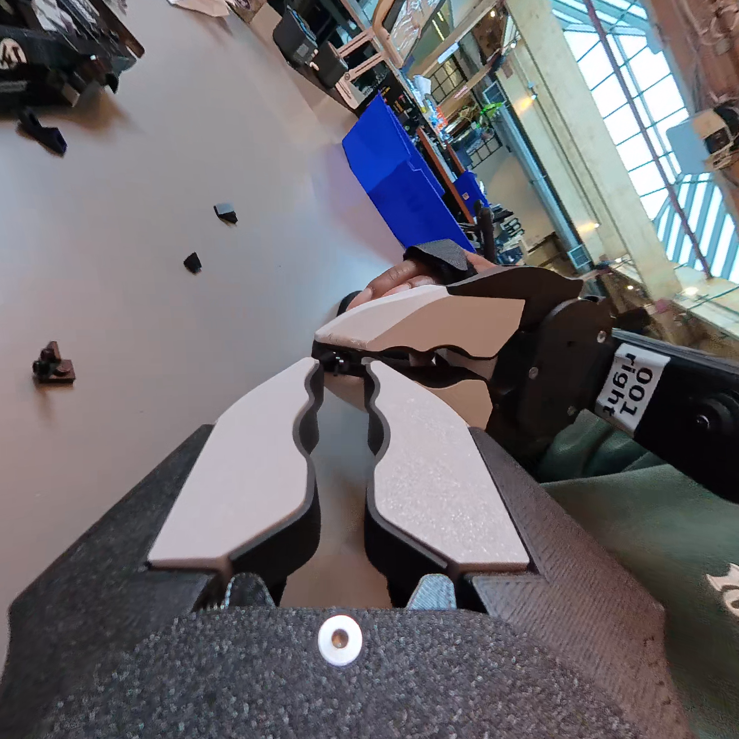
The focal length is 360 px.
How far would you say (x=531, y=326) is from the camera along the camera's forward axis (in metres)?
0.177

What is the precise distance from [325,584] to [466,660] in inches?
5.82

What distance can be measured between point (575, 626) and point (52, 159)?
0.815 feet

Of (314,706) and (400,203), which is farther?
(400,203)

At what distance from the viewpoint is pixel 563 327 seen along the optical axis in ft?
0.576

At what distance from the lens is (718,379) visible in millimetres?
141

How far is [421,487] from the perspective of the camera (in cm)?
7.7

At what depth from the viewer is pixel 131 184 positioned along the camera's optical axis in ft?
0.648

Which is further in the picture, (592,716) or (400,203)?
(400,203)

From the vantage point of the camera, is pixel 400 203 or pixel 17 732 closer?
pixel 17 732

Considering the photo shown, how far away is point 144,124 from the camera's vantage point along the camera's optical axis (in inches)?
9.14

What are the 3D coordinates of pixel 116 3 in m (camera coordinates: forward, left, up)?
(0.274, 0.189, 0.270)

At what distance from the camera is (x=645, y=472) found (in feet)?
0.857

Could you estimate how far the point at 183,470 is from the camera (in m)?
0.076

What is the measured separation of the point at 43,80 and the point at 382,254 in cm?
40.9

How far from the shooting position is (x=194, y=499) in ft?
0.227

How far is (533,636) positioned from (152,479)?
2.96 inches

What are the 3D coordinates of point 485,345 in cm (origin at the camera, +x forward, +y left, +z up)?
(16.7, -5.1, 1.0)

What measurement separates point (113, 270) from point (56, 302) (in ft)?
0.113

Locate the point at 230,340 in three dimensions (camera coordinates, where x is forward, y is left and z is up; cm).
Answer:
(20.1, 7.9, 1.6)

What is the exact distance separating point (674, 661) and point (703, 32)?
545.6 cm
